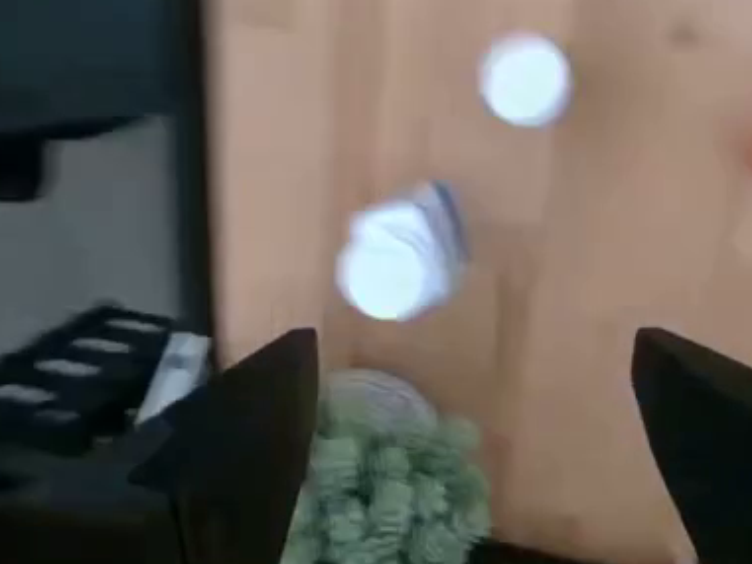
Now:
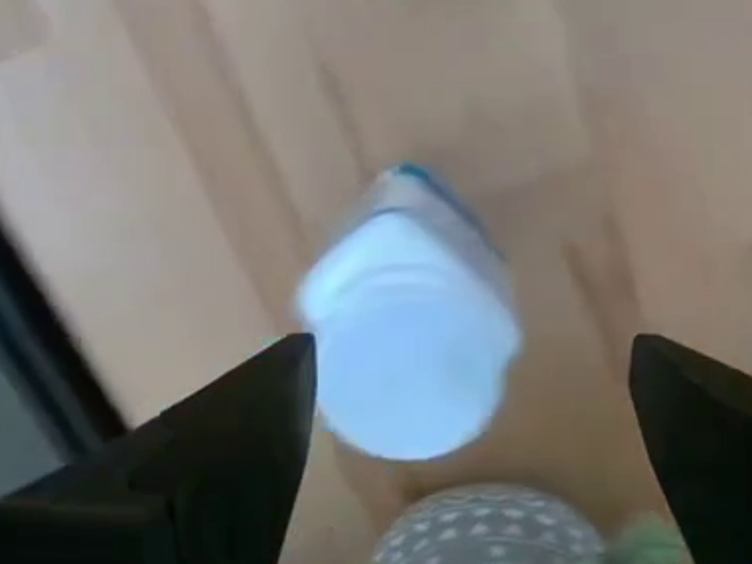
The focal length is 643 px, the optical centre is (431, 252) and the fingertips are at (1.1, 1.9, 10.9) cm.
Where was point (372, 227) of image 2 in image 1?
[405, 209]
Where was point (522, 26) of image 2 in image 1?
[528, 152]
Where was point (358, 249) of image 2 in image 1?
[393, 212]
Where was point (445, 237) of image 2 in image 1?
[439, 235]
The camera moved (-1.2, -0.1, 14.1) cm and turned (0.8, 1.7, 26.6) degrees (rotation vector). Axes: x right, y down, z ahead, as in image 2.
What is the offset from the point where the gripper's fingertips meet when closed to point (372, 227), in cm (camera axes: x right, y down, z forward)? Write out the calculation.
Match in image 1: (405, 209)
Lens distortion: small, but the parallax is too slight for a reliable depth
Estimated depth ~ 12.5 cm
Right of the camera = (x - centre x) * depth / focal length = (372 - 431) * 12.5 / 643 = -1.1 cm
Down from the camera = (y - centre y) * depth / focal length = (227 - 252) * 12.5 / 643 = -0.5 cm
From the fingertips = (right, down, depth) - fingertips = (-1.1, -0.5, 12.5) - (1.1, 1.9, 10.9) = (-2.2, -2.4, 1.6) cm
If I closed now, would that point be between the fingertips? no
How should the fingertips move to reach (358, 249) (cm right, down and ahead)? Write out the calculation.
Match in image 1: (393, 212)
Lens distortion: small
With the camera's turn undone = (393, 212) rotated by (-0.8, -1.7, -26.6) degrees = (363, 246)
Shift in x = 363 - 358 = 5 px, too small to triangulate
Estimated depth ~ 12.3 cm
Right of the camera = (x - centre x) * depth / focal length = (358 - 431) * 12.3 / 643 = -1.4 cm
Down from the camera = (y - centre y) * depth / focal length = (249 - 252) * 12.3 / 643 = -0.1 cm
From the fingertips = (right, down, depth) - fingertips = (-1.4, -0.1, 12.3) - (1.1, 1.9, 10.9) = (-2.5, -2.0, 1.4) cm
If I closed now, would that point be between the fingertips? no
